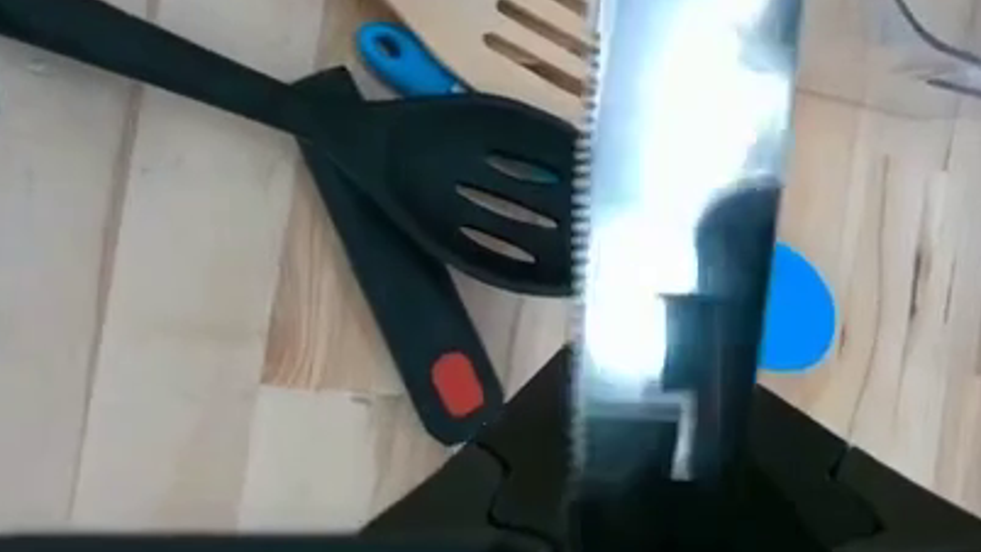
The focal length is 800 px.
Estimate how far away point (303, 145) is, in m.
0.227
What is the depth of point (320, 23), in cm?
23.8
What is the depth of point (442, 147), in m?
0.231
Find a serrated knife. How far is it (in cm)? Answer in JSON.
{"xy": [684, 152], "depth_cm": 6.9}
